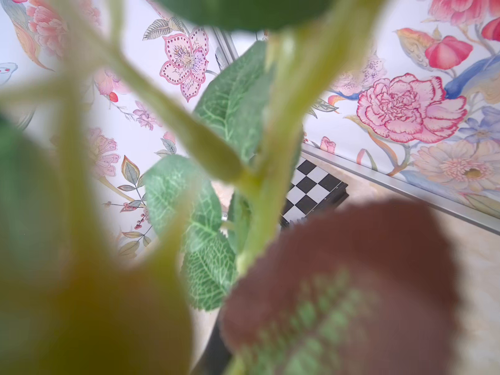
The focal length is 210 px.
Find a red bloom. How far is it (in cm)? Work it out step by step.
Pixel: (450, 51)
Edge pixels: (442, 40), (456, 65)
Apparent size = √((456 − 442)² + (65 − 40)²) = 29 px
Physical size ≈ 3.5 cm
Distance from the camera = focal length × physical size ÷ apparent size = 210 × 3.5 ÷ 29 = 25.3 cm
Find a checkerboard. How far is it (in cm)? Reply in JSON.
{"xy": [316, 192], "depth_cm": 47.0}
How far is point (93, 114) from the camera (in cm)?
50.1
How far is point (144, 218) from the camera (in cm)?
67.1
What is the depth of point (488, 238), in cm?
33.2
